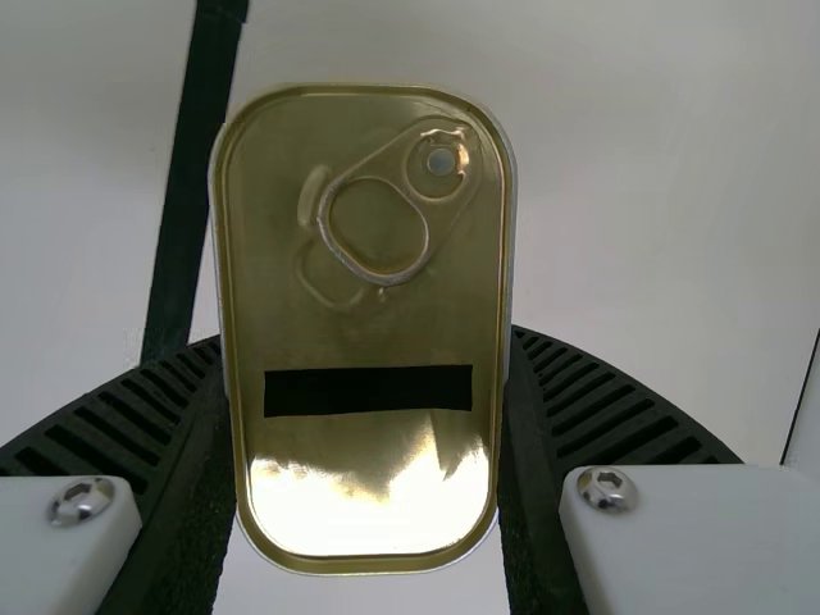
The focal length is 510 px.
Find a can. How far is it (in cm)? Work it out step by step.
Position in the image: (363, 199)
Opposite edges: (362, 85), (362, 573)
Size in pixels = 573 - 85 = 488 px
Actual size ≈ 9.5 cm
Distance from the camera = focal length × actual size / size in pixels = 510 × 9.5 / 488 = 9.9 cm
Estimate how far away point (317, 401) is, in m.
0.10
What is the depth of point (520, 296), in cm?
23.0
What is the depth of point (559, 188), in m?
0.23
